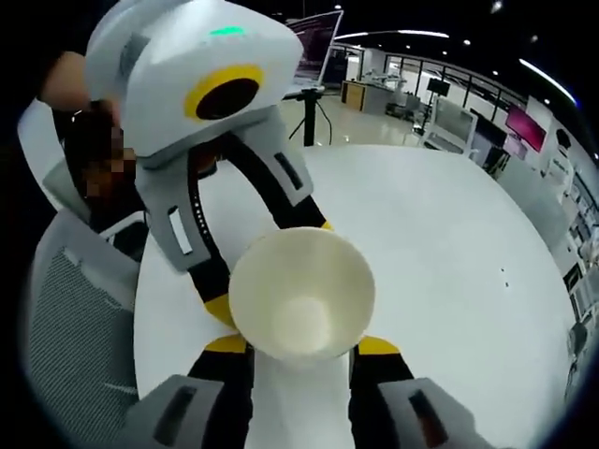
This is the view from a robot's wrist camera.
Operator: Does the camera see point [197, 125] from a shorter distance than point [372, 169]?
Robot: yes
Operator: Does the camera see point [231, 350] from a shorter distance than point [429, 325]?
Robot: yes
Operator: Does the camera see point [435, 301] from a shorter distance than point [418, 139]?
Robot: yes
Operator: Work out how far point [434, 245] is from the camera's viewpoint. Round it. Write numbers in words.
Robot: twenty-seven centimetres
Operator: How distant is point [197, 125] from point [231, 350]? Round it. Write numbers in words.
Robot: ten centimetres
